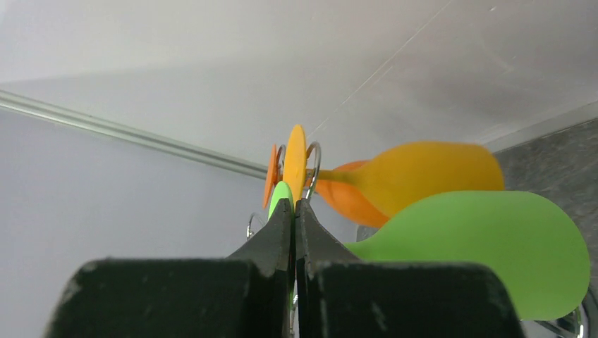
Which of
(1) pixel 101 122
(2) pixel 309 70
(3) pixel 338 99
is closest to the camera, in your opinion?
(2) pixel 309 70

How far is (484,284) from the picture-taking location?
3.3cm

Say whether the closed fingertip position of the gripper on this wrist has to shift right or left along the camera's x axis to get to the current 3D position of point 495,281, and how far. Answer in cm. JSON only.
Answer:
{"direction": "right", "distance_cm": 2.4}

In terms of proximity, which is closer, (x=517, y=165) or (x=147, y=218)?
(x=517, y=165)

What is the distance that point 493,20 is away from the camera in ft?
0.988

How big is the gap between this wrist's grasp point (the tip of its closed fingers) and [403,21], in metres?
0.272

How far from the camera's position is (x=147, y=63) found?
470mm

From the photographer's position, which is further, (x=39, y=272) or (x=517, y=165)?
(x=39, y=272)

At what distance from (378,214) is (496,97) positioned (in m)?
0.253

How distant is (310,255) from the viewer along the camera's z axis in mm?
80

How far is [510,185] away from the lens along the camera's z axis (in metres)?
0.432

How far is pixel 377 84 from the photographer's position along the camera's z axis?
42.7 centimetres

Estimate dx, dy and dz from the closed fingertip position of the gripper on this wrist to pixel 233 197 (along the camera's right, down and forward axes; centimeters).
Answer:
(-16.1, 5.3, 62.8)

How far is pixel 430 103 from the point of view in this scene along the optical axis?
17.40 inches

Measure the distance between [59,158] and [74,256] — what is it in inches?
8.51

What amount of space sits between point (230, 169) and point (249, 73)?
0.375 m

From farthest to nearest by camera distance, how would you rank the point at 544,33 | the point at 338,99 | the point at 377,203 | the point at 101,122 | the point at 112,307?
1. the point at 101,122
2. the point at 338,99
3. the point at 544,33
4. the point at 377,203
5. the point at 112,307

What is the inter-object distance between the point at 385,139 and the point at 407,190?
1.110 feet

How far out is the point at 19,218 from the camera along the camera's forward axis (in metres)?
0.608

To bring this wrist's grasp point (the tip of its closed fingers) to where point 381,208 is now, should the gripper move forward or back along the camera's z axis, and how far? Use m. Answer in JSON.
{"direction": "forward", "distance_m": 0.108}

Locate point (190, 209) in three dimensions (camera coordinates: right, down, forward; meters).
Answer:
(-0.258, 0.095, 0.732)

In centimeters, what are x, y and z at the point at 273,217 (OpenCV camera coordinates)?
(-0.9, 1.8, 11.5)

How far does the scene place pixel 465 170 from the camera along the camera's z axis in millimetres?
245

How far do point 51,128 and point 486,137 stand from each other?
34.14 inches

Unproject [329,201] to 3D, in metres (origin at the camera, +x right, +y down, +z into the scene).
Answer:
(0.036, 0.035, 0.343)

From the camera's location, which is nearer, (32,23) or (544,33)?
(544,33)

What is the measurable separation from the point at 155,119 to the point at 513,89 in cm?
63.7
